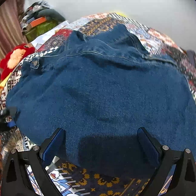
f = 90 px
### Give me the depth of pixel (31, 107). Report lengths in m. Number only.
0.152

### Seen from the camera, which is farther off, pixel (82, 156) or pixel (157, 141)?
pixel (82, 156)

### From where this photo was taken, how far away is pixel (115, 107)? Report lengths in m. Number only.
0.119

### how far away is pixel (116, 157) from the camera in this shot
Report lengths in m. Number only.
0.092

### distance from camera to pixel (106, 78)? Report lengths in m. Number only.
0.137

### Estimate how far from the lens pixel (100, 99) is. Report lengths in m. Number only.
0.128

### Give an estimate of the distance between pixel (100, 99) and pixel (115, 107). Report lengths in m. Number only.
0.024

